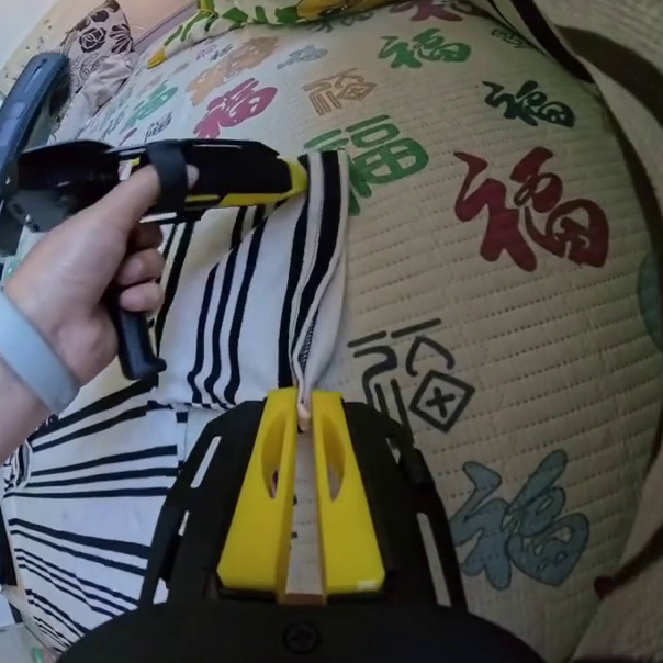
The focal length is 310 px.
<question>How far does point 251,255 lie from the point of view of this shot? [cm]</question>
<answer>~27.3 cm.</answer>
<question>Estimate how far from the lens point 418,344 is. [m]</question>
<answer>~0.216 m.</answer>
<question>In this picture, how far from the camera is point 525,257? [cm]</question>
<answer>~21.3 cm.</answer>
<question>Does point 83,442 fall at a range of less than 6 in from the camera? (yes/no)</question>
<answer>No.</answer>
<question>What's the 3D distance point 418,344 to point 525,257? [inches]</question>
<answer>~4.4 in.</answer>
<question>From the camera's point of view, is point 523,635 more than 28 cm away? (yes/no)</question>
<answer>No.</answer>
